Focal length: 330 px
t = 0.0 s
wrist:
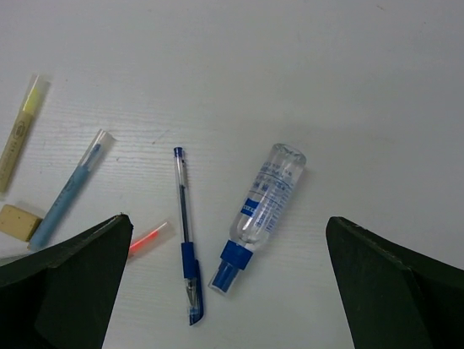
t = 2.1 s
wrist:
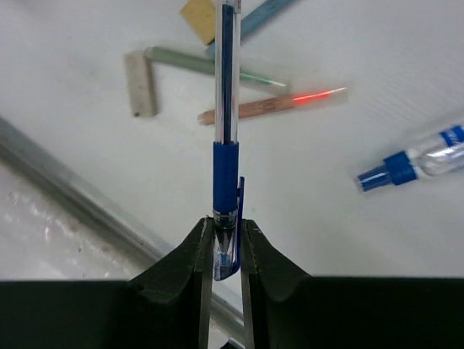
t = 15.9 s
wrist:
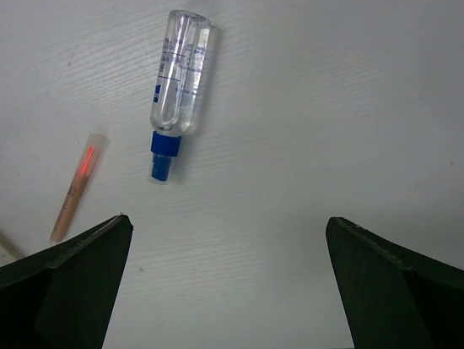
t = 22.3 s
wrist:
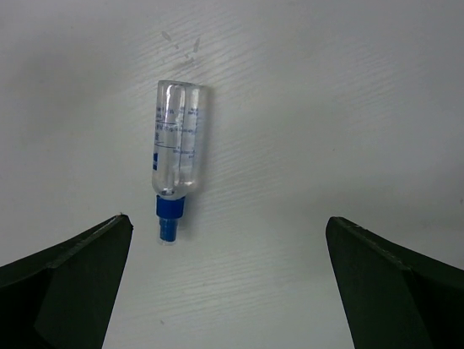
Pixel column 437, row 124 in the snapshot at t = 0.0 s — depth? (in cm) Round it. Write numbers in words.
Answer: Thirty-one centimetres.
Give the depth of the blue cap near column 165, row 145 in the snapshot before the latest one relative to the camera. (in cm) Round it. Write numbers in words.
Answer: Twenty-six centimetres.
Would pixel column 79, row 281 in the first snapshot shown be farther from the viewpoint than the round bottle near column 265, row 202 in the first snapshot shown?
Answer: No.
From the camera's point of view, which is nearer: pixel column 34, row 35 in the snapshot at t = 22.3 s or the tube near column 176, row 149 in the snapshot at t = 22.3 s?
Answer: The tube near column 176, row 149 in the snapshot at t = 22.3 s.
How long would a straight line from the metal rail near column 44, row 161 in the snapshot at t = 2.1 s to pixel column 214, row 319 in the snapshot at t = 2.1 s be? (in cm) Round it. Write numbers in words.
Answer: Twenty-five centimetres.
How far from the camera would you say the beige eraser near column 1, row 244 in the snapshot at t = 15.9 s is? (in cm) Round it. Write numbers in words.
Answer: Thirty-three centimetres.
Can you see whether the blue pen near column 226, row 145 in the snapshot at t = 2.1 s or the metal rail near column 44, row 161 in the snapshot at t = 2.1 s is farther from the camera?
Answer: The metal rail.
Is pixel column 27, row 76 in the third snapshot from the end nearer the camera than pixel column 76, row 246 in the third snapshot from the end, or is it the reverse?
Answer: Pixel column 27, row 76 in the third snapshot from the end.
